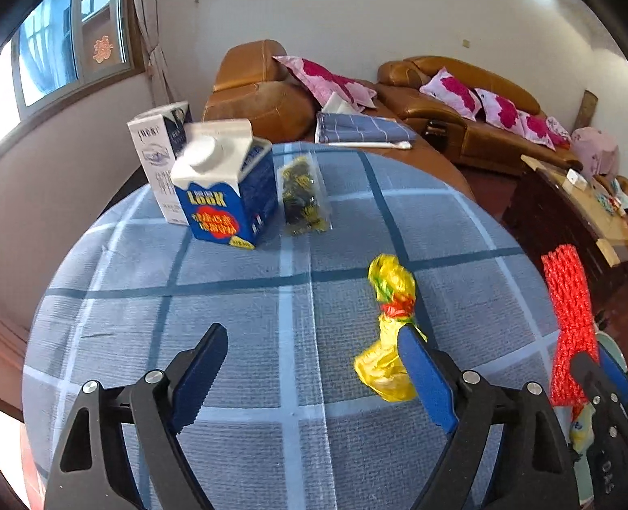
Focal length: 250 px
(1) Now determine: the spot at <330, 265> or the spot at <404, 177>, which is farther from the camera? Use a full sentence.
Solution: As for the spot at <330, 265> and the spot at <404, 177>, the farther away is the spot at <404, 177>.
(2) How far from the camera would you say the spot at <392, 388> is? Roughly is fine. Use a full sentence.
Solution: Judging by eye, the spot at <392, 388> is 12 cm from the camera.
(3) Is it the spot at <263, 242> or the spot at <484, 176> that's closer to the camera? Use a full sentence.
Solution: When the spot at <263, 242> and the spot at <484, 176> are compared by distance to the camera, the closer is the spot at <263, 242>.
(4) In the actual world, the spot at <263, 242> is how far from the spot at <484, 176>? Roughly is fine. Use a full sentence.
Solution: A string stretched from the spot at <263, 242> to the spot at <484, 176> would measure 203 cm.
